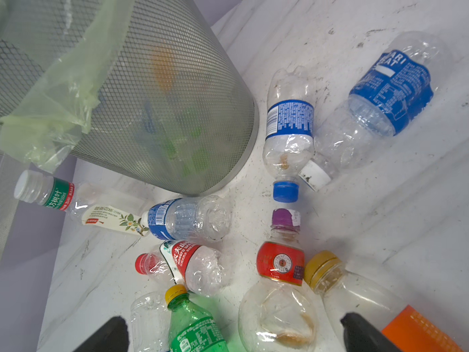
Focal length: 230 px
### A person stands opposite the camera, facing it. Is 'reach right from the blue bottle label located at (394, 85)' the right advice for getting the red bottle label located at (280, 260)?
yes

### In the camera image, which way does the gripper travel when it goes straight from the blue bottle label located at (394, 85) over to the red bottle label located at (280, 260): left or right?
left

